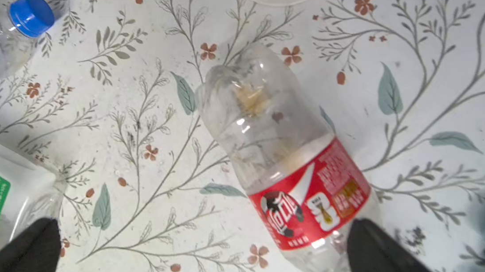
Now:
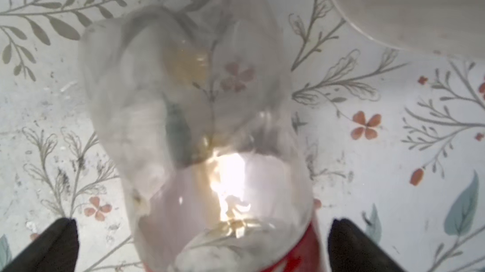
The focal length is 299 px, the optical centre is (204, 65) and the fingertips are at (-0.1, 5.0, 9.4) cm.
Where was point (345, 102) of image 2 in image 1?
[274, 45]
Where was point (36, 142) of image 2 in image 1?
[115, 119]
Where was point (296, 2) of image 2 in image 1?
[227, 3]
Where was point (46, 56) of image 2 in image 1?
[115, 71]
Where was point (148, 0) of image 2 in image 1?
[156, 28]
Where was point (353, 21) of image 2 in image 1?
[261, 0]
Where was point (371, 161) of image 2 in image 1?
[305, 77]
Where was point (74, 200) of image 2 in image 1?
[137, 150]
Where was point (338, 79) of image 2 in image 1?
[264, 33]
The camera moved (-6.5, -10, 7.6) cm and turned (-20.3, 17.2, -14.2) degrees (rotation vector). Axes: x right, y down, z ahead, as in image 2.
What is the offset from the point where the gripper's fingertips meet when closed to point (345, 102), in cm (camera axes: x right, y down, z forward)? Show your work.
In image 1: (274, 45)
Lens distortion: small
Corrected for the turn = (274, 45) rotated by (20.3, -17.2, 14.2) degrees = (202, -58)
Parallax in y = -58 − 102 = -160 px
Pixels from centre = -58 − 65 = -123 px
Depth = (focal length × move down − pixels from centre × move ahead) / parallax = (299 × (-10) − (-123) × 7.6) / (-160) = (-2990 − (-934.8)) / (-160) = -2055.2 / (-160) = 12.8 cm
Right of the camera = (x − centre x) × depth / focal length = (345 − 204) × 12.8 / 299 = 6.0 cm
Down from the camera = (y − centre y) × depth / focal length = (102 − 65) × 12.8 / 299 = 1.6 cm
Offset = (right, down, depth) − fingertips = (6.0, 1.6, 12.8) − (-0.1, 5.0, 9.4) = (6.1, -3.4, 3.4) cm
Between the fingers? no
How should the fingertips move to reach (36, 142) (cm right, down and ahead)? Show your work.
In image 1: (115, 119)
Lens distortion: small
Corrected for the turn = (115, 119) rotated by (20.3, -17.2, 14.2) degrees = (3, -28)
Parallax in y = -28 − 142 = -170 px
Pixels from centre = -28 − 65 = -93 px
Depth = (focal length × move down − pixels from centre × move ahead) / parallax = (299 × (-10) − (-93) × 7.6) / (-170) = (-2990 − (-706.8)) / (-170) = -2283.2 / (-170) = 13.4 cm
Right of the camera ≈ -7.5 cm
Down from the camera ≈ 3.2 cm
Offset = (right, down, depth) − fingertips = (-7.5, 3.2, 13.4) − (-0.1, 5.0, 9.4) = (-7.4, -1.8, 4.0) cm
Between the fingers? no
